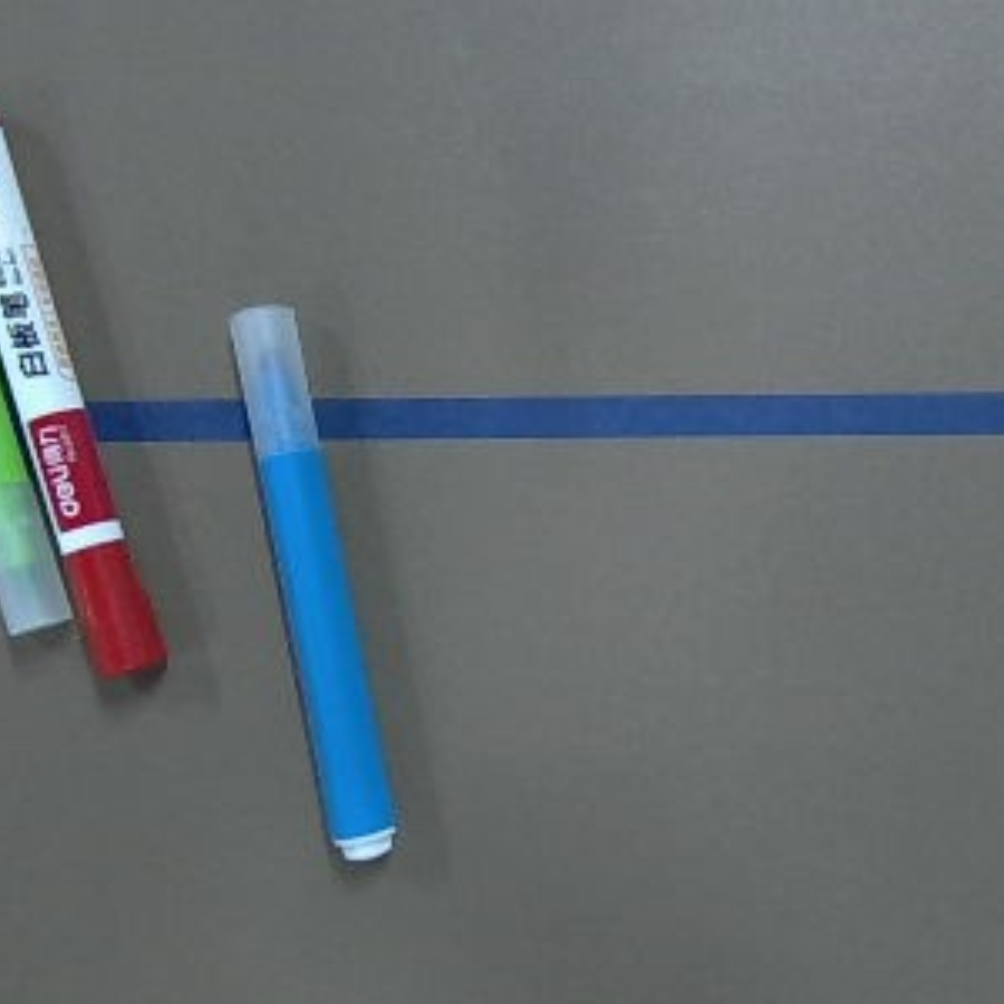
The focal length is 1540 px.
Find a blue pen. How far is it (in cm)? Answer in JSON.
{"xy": [319, 617], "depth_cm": 36.4}
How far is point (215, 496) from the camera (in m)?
0.38
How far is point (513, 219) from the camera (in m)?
0.38
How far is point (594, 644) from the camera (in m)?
0.38
